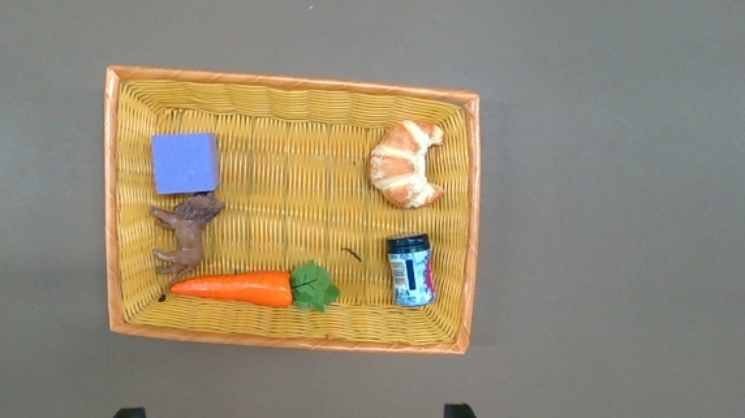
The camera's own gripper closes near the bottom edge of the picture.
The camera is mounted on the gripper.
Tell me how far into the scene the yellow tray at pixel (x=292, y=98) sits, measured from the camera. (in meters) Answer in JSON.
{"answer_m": 0.527}
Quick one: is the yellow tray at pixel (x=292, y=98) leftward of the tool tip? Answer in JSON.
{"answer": true}
